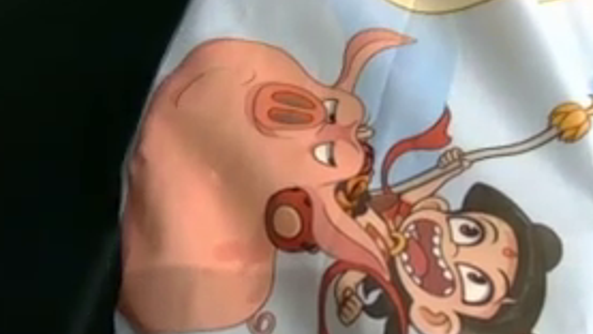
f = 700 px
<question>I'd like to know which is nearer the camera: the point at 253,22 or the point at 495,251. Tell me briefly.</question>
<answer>Looks like the point at 495,251.</answer>
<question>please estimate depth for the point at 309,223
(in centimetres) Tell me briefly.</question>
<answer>The depth is 9.2 cm.</answer>
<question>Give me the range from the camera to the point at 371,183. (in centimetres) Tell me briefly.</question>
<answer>It's roughly 9.5 cm from the lens.</answer>
